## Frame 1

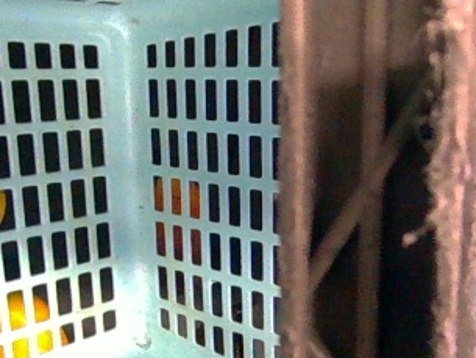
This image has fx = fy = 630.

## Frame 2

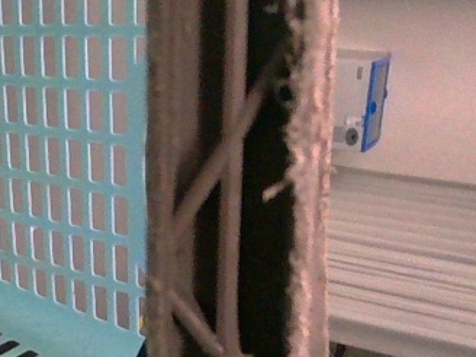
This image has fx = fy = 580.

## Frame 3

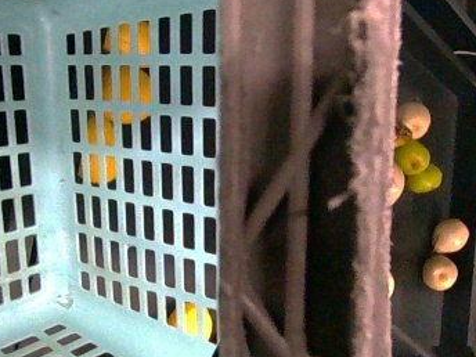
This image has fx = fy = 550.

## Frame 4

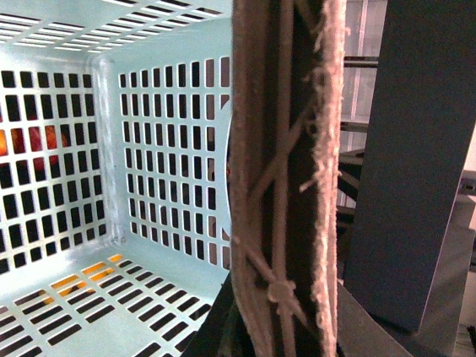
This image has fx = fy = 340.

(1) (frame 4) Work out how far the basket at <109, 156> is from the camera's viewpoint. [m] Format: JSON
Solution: {"estimate_m": 0.37}
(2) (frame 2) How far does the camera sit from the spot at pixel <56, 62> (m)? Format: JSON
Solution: {"estimate_m": 0.31}
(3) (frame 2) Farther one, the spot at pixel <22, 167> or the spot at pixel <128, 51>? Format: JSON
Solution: {"estimate": "spot at pixel <22, 167>"}
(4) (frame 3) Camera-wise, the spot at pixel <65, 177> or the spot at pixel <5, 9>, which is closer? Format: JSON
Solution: {"estimate": "spot at pixel <5, 9>"}
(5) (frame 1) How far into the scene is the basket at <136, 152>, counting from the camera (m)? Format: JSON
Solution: {"estimate_m": 0.37}
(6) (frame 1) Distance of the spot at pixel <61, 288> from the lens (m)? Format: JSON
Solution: {"estimate_m": 0.36}
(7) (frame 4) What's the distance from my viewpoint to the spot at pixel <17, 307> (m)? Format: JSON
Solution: {"estimate_m": 0.30}
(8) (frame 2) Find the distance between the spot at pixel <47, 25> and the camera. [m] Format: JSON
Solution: {"estimate_m": 0.30}
